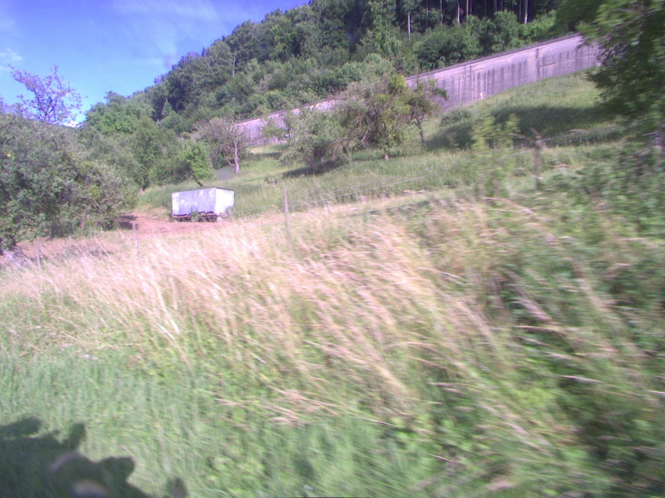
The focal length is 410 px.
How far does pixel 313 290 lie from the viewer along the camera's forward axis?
4241 mm

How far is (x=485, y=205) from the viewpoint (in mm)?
5787

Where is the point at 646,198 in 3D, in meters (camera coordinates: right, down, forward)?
(3.54, -0.55, 4.69)

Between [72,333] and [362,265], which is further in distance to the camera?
[72,333]

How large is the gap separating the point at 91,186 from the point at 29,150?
3.50 metres

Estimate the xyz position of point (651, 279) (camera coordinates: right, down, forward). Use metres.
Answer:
(2.61, 0.24, 3.39)

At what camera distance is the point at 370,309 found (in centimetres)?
419

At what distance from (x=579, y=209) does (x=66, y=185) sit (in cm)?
1599

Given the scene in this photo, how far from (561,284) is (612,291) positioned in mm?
325

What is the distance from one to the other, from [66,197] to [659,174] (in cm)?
1708

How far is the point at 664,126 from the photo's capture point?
4.72m

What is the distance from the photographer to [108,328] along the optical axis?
5131 mm

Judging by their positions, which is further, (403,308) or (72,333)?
(72,333)

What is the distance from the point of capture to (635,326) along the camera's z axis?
3.07 m

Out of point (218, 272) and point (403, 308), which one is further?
point (218, 272)

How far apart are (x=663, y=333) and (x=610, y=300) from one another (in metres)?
0.40

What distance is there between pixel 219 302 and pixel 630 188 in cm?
500

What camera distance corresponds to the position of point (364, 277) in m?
4.95

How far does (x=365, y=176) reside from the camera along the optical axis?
30347mm

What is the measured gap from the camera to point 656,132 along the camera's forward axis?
4.74 metres

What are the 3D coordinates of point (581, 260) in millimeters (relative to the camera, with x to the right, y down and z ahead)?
(2291, 102, 3805)

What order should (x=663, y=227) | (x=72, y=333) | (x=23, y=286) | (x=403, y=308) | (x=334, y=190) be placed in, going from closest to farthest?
(x=403, y=308)
(x=663, y=227)
(x=72, y=333)
(x=23, y=286)
(x=334, y=190)

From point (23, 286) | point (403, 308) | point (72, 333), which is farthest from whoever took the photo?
point (23, 286)
